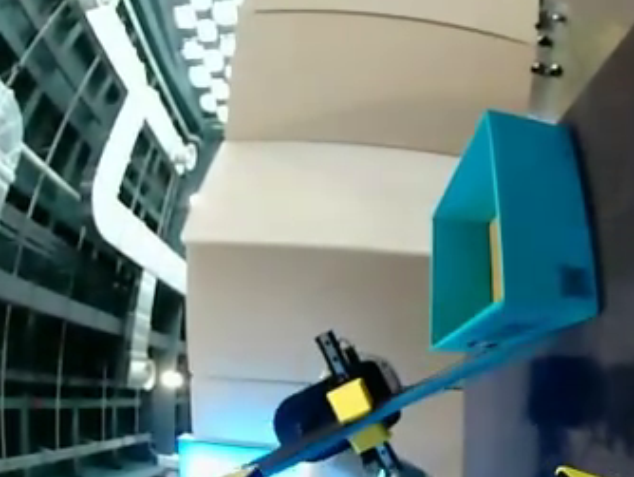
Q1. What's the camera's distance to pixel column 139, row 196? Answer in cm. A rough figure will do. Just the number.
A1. 624

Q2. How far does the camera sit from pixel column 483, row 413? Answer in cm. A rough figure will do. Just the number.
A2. 75

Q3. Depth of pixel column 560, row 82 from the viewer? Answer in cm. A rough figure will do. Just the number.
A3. 186

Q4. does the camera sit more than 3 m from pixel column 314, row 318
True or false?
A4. False.

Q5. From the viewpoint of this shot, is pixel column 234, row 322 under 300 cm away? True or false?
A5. True.

